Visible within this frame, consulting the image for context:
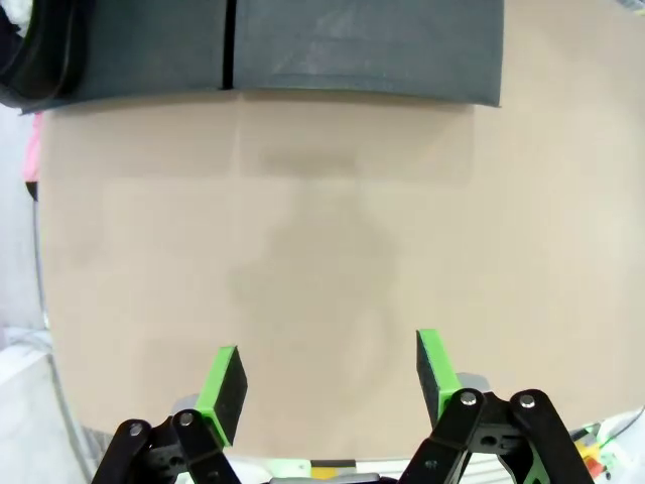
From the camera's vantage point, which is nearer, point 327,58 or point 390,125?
point 327,58

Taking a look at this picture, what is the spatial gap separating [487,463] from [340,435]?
1.219 ft

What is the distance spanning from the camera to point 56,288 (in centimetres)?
33.7

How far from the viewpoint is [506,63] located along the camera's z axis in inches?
12.31

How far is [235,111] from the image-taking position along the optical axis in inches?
12.45

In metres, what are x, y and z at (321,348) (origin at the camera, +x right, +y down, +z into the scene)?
(-0.002, 0.099, 0.351)

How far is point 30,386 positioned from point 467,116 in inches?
67.71

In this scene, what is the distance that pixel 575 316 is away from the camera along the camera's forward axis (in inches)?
13.94

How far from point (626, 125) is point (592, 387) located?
0.34 meters

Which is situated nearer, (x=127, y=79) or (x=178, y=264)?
(x=127, y=79)

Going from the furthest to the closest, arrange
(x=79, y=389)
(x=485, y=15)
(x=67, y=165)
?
1. (x=79, y=389)
2. (x=67, y=165)
3. (x=485, y=15)

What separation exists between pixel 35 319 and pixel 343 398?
5.336 feet

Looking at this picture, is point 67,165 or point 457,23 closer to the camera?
point 457,23

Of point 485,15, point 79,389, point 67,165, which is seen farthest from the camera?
point 79,389

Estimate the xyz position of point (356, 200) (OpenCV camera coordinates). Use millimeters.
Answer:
(30, -43, 331)

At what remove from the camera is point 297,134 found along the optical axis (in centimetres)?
32.1

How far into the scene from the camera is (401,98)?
0.32m

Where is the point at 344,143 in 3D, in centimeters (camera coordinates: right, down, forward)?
(1.8, -9.4, 32.3)

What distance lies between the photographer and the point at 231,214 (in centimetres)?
33.0

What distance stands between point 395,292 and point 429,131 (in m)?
0.16

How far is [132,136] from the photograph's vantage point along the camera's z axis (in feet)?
1.04

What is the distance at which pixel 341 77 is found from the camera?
0.25 metres

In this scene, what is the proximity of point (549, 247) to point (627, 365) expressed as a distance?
252 millimetres
